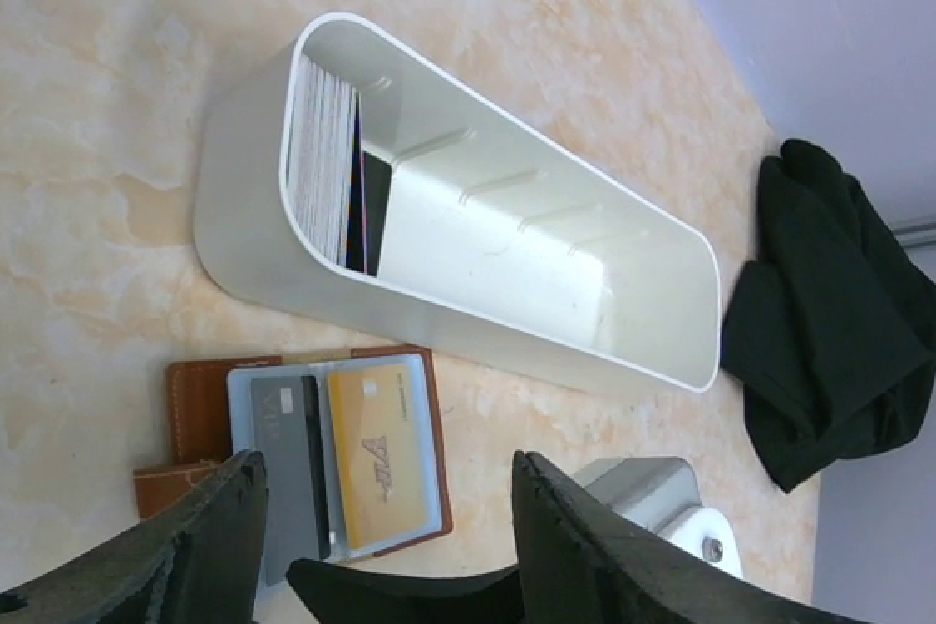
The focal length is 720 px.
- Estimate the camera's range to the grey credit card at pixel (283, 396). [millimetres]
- About 312mm
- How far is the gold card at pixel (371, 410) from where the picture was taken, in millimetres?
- About 354mm
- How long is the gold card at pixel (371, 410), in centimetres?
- About 8.5cm
